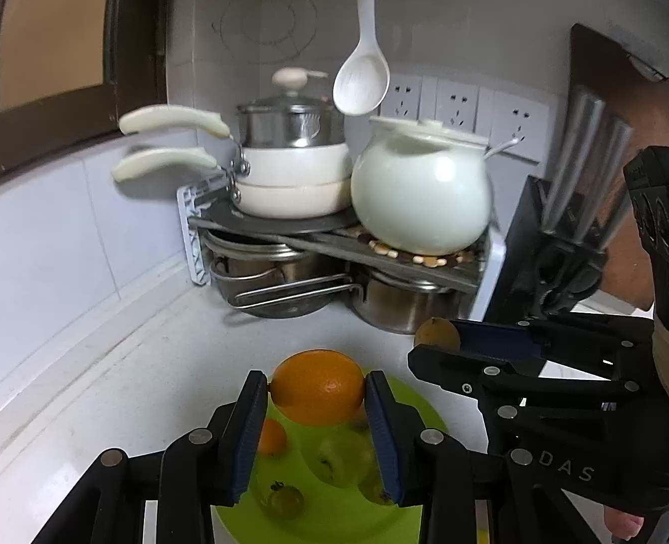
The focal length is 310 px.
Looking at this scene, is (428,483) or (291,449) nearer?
(428,483)

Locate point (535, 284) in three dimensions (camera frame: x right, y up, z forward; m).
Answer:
(0.205, -0.008, 0.266)

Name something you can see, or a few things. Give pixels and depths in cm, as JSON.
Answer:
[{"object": "metal corner rack", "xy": [334, 251], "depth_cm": 32.4}, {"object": "white pot", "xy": [422, 193], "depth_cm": 26.0}, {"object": "pale green fruit", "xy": [342, 459], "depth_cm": 20.1}, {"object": "black knife block", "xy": [521, 240], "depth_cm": 28.6}, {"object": "white ladle", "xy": [362, 80], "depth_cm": 32.1}]

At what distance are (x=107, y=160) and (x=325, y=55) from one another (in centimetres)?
32.0

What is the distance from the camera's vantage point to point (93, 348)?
0.298 m

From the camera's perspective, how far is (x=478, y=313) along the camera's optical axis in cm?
28.2

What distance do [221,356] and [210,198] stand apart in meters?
0.227

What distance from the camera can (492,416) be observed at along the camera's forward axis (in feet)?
0.282

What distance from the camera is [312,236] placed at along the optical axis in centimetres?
34.5

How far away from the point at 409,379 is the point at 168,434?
271 mm

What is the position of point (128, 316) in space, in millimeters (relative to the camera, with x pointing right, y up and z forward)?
(-280, -55, 350)

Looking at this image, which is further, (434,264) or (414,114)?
(414,114)

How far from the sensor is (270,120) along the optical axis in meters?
0.323

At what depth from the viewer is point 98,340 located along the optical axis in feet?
1.003

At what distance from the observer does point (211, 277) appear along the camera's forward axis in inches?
18.72

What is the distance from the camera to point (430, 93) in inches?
15.18

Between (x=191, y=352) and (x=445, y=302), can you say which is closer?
(x=191, y=352)

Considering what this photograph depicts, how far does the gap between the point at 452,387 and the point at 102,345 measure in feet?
1.327
